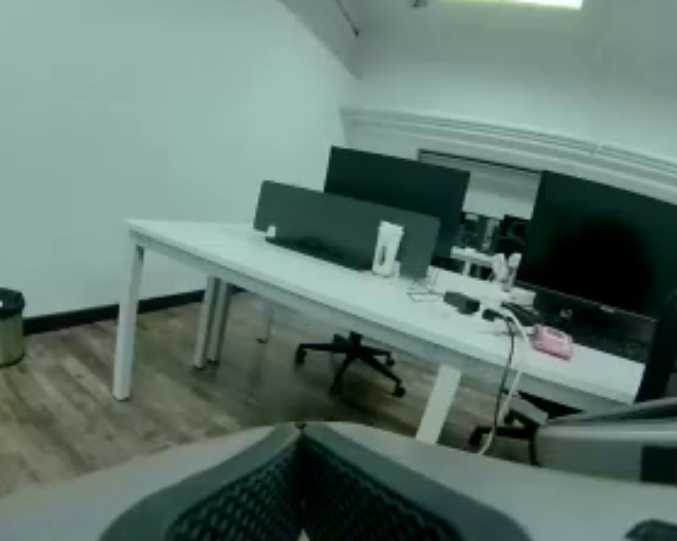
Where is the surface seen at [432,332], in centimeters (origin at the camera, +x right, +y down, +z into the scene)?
(21.4, 14.2, 83.4)

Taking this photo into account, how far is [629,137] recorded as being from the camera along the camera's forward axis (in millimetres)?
3076

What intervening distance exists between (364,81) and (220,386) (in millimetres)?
3812

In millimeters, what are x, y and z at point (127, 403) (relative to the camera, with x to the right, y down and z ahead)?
(-866, 572, 1348)

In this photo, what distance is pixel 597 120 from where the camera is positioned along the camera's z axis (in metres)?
3.184

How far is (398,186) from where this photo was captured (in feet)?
4.991

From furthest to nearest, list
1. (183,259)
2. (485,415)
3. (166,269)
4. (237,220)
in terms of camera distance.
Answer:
(237,220), (166,269), (485,415), (183,259)

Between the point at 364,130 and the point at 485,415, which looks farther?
the point at 364,130

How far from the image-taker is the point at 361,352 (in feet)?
7.042

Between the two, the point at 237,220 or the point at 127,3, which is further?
the point at 237,220

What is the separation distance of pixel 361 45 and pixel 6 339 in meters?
4.527

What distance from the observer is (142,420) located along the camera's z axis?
4.203 ft

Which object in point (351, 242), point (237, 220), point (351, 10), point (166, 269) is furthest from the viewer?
point (351, 10)

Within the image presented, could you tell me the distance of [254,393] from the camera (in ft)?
5.664

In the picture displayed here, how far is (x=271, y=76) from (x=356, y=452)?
3138 millimetres

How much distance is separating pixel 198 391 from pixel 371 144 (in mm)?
3449

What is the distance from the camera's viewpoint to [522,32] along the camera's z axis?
130.81 inches

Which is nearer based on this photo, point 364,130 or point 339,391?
point 339,391

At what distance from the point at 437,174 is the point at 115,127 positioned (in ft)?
5.405

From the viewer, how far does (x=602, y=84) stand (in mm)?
3100

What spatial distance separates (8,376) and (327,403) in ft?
4.881

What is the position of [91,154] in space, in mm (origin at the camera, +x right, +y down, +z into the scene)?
(-1266, -593, 1582)

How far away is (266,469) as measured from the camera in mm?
89
